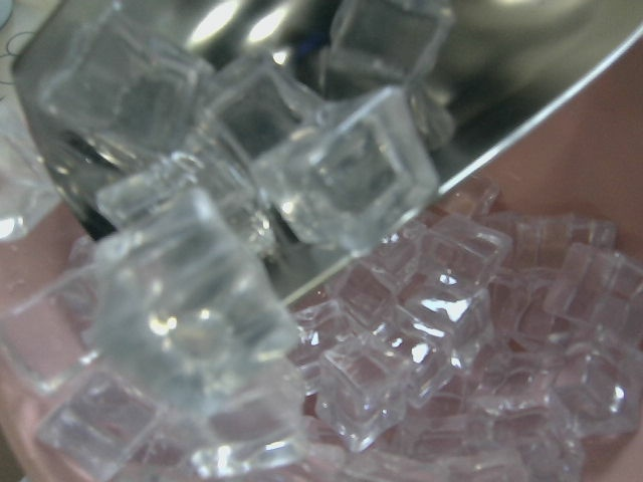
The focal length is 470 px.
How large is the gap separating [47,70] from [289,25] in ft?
0.242

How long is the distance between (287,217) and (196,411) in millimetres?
50

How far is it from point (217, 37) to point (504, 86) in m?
0.083

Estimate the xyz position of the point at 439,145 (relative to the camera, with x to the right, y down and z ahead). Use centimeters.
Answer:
(3.1, -2.6, 12.5)

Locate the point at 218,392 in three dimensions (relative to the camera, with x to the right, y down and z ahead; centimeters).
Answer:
(-2.3, 3.2, 10.2)

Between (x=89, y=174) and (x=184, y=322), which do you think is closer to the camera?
(x=184, y=322)

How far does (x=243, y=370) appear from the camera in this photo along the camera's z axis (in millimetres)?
103

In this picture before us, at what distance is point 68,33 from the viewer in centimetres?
14.0

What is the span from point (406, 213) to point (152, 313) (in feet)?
0.216

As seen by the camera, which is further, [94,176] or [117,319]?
[94,176]

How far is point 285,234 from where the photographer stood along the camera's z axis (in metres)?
0.122

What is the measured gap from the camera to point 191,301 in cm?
10.2

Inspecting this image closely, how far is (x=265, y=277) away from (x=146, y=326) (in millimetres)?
29

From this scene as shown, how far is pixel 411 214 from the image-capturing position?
122 millimetres

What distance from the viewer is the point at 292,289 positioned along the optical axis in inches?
4.67

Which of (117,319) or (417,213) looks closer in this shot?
(117,319)

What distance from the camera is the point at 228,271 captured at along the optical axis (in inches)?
4.13

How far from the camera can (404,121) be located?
0.120 m

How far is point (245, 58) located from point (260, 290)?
6.9 cm

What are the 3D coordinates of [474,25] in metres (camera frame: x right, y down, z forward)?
(0.042, -0.060, 0.128)

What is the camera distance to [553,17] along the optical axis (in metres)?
0.125
